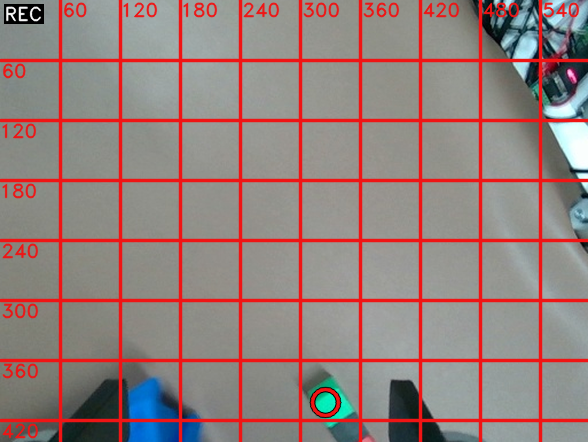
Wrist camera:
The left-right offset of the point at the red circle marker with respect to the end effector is 5.6 cm right.
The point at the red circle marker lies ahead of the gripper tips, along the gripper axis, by 35.3 cm.
